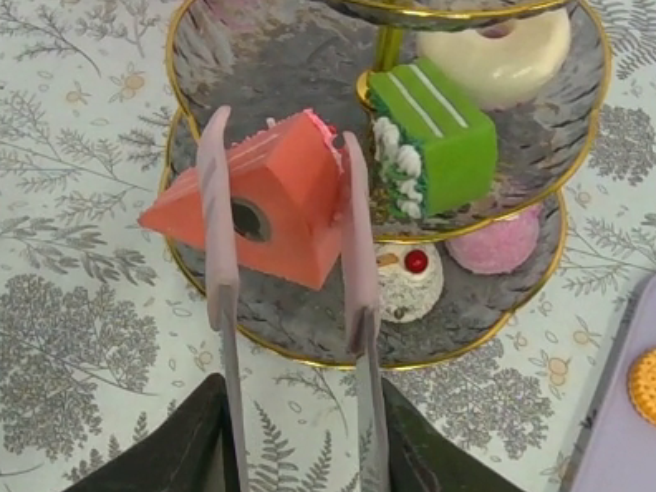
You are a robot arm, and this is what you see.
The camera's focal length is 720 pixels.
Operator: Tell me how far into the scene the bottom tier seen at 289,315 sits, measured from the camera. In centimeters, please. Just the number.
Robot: 42.2
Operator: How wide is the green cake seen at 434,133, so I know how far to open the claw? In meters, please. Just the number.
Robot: 0.047
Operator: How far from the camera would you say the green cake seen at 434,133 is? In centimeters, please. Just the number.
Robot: 28.1
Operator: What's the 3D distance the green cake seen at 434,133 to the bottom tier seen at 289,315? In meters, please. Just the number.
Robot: 0.170
